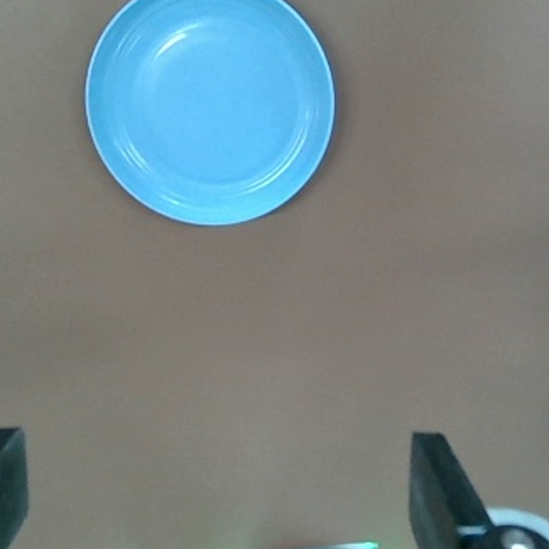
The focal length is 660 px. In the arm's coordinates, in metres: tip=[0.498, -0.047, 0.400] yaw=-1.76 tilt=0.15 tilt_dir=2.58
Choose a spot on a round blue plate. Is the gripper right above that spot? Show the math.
Round blue plate: at (211, 98)
Going straight down, the gripper lands at: (276, 160)
Gap right in the image: about -0.053 m
Gap up in the image: about 0.051 m
Image right, in the arm's axes = (cos(yaw), sin(yaw)) = (cos(-1.76), sin(-1.76)) = (-0.188, -0.982)
Image up, in the arm's axes = (-sin(yaw), cos(yaw)) = (0.982, -0.188)
Move = gap right * image right + gap up * image up = -0.053 * (-0.188, -0.982) + 0.051 * (0.982, -0.188) = (0.060, 0.042) m
Target = tip + move = (0.498, -0.047) + (0.060, 0.042) = (0.558, -0.005) m
Distance to move = sqrt(0.060^2 + 0.042^2) = 0.073 m
Lined up (within 0.02 m)? 0.073 >= 0.02, so no
